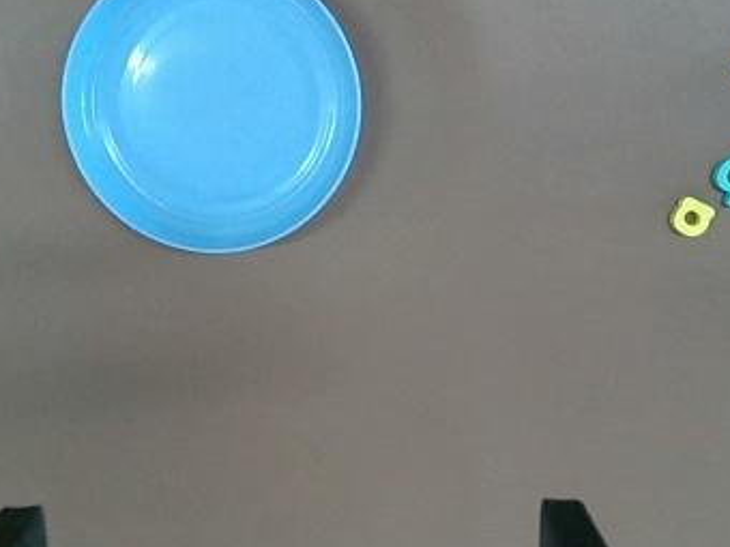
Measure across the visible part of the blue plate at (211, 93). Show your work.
Actual span ~ 19.5 cm
Opposite edges: (63, 101), (359, 101)
Apparent span = 359 - 63 = 296 px
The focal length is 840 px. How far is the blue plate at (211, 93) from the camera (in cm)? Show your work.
Depth = focal length * actual span / apparent span = 840 * 19.5 / 296 = 55.3 cm
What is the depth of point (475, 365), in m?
0.596
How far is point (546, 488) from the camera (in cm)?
61.2
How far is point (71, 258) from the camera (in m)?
0.588
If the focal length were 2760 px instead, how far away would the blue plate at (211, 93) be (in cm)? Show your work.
Depth = focal length * actual span / apparent span = 2760 * 19.5 / 296 = 181.8 cm
